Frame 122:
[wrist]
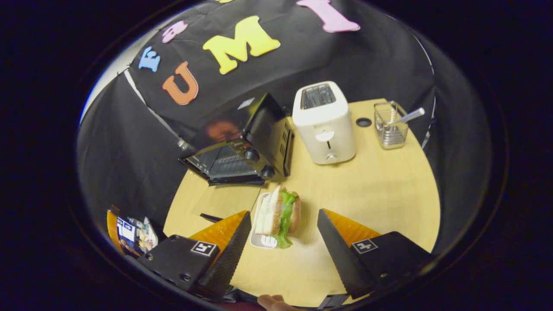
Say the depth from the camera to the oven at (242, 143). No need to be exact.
0.27 meters.

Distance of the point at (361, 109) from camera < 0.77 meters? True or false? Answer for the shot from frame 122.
True.

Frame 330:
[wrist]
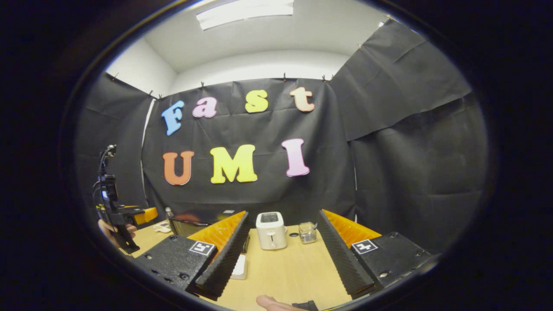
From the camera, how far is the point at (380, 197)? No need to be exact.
0.66 meters.

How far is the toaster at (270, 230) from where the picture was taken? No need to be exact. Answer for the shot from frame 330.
0.51 meters.

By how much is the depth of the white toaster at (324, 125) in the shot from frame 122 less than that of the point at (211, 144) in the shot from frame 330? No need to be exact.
0.72 meters.

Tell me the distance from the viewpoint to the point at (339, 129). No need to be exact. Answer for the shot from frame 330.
1.01 meters.

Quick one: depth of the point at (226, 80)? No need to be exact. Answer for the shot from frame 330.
1.12 meters.

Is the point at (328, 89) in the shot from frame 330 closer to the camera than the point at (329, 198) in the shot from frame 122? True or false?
False.

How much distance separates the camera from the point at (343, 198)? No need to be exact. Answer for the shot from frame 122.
0.28 meters.

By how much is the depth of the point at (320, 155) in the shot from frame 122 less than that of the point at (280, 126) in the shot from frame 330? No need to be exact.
0.67 meters.

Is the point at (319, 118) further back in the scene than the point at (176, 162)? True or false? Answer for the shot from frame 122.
False.

